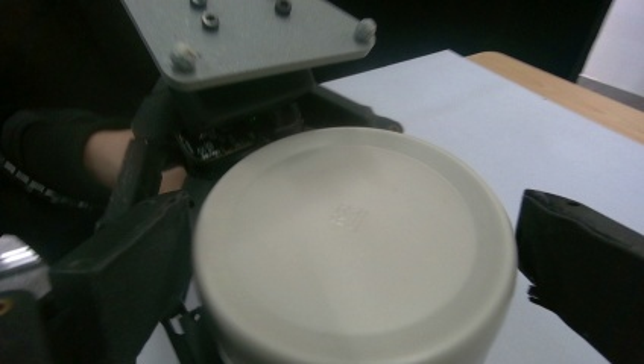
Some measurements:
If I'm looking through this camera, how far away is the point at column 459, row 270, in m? 0.069 m
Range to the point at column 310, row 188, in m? 0.084 m
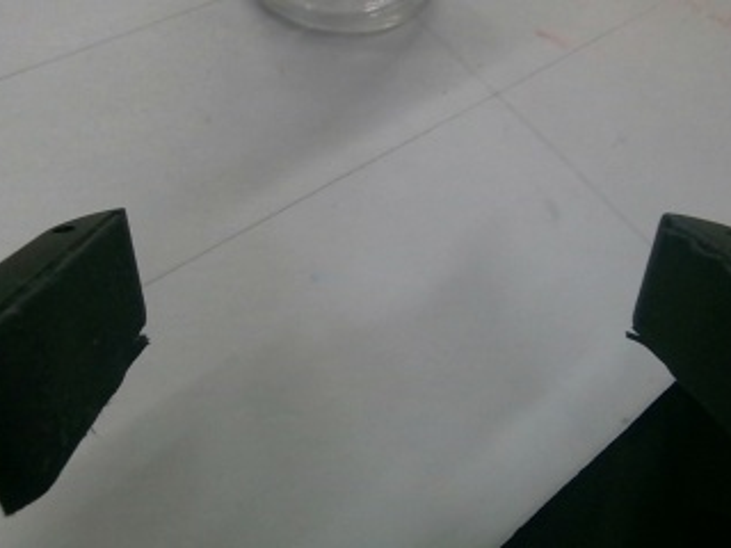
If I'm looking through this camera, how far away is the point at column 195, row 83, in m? 0.168 m
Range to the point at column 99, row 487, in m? 0.112 m
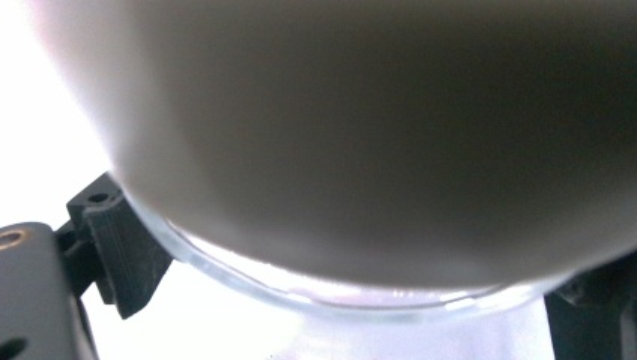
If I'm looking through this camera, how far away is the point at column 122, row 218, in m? 0.072 m
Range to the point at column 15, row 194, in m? 0.205 m
